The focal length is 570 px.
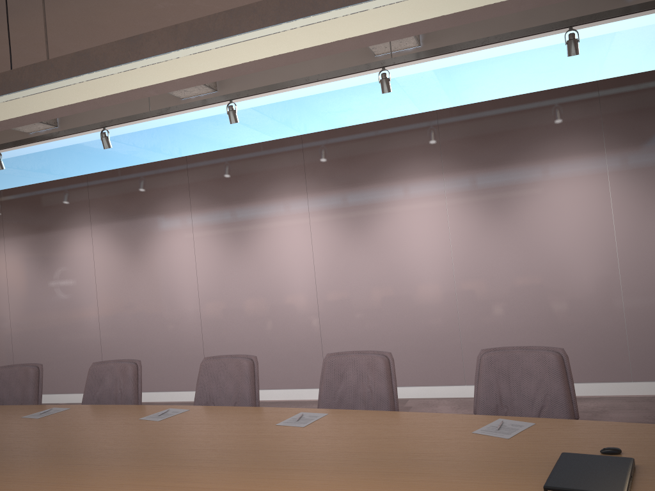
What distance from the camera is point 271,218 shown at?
6.66 metres

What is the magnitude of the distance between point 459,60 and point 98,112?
468 cm

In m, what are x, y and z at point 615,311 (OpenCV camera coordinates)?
(2.76, 0.63, 5.44)

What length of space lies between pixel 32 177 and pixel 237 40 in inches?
288

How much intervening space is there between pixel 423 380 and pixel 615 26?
4.13 metres

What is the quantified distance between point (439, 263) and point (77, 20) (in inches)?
160

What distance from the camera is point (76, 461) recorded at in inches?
99.4

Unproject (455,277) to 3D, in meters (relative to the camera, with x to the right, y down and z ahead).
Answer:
(1.34, 0.34, 5.95)

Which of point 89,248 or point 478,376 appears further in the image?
point 89,248

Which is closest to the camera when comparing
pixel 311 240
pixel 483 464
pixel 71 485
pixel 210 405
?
pixel 483 464

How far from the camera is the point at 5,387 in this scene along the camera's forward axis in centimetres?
454

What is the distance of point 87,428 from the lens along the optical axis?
10.2ft

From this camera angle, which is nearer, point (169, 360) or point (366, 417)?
point (366, 417)

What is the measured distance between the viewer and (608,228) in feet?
17.9

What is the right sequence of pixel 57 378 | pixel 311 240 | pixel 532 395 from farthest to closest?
pixel 57 378 → pixel 311 240 → pixel 532 395

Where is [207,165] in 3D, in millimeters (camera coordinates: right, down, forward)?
(-1471, -976, 6955)

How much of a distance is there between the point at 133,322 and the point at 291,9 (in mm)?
6018

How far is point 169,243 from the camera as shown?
714 cm

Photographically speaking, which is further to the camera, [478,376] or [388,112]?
[388,112]

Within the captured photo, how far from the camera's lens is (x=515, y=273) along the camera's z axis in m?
5.75

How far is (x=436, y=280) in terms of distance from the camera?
19.7ft

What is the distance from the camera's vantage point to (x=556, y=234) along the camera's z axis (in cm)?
562

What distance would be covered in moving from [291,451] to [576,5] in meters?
5.22
